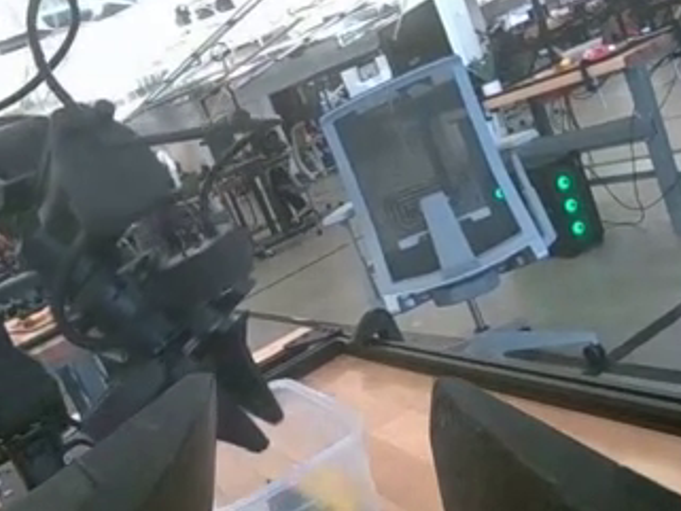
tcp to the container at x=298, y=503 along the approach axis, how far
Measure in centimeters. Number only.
25.8

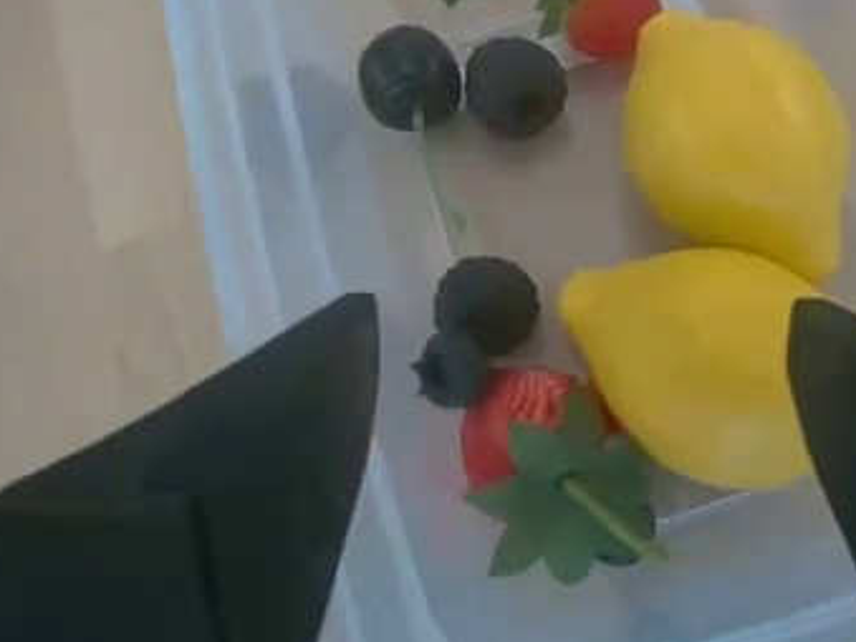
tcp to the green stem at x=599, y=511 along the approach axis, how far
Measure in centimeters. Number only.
2.6

